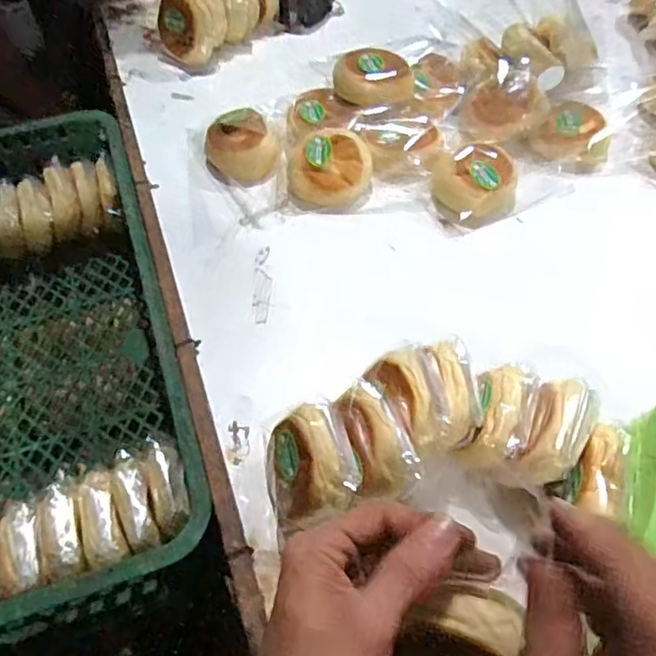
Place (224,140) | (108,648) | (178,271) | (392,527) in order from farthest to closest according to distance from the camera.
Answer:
(224,140) → (178,271) → (108,648) → (392,527)

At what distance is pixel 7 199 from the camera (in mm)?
762

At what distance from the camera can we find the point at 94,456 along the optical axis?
664mm

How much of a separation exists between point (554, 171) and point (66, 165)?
0.627m

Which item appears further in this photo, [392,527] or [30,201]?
[30,201]

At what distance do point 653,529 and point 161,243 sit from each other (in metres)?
0.535

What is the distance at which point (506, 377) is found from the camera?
468 mm

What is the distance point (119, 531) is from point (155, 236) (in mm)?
317

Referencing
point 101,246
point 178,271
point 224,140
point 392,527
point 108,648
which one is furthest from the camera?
point 101,246

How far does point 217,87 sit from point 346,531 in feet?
2.407

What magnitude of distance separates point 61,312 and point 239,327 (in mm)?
321

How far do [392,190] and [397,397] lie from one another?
0.310m

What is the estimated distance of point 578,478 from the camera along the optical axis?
0.431 meters

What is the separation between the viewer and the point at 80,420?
0.696 meters

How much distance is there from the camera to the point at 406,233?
66.2cm

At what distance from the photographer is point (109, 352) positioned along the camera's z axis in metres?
0.743

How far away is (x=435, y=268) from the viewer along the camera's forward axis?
63.7 cm

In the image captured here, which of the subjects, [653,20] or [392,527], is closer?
[392,527]

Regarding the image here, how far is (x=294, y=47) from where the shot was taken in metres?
0.888

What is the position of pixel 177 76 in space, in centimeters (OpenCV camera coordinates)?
(-21.8, -36.3, 84.3)

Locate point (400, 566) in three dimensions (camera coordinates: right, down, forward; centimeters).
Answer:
(3.1, 10.1, 24.7)

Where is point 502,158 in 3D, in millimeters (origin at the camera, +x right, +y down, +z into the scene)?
(195, -190, 653)

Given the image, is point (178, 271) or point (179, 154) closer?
point (178, 271)
